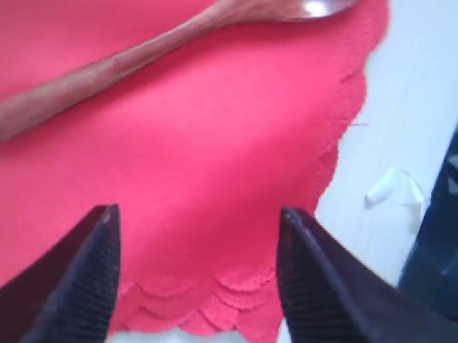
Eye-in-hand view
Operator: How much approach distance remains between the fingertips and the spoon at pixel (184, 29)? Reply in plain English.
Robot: 3.8 inches more.
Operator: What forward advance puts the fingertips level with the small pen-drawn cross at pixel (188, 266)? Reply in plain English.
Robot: This image doesn't seem to have a small pen-drawn cross in it.
